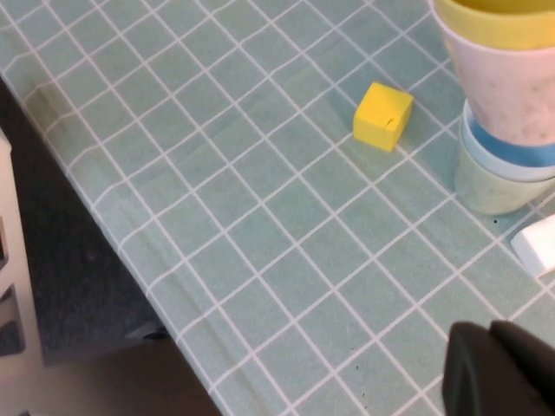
**Does the yellow cube have a width larger than 9cm? (yes/no)**
No

**How far does the camera sit from the yellow cube? (Unit: centimeters)**
43.7cm

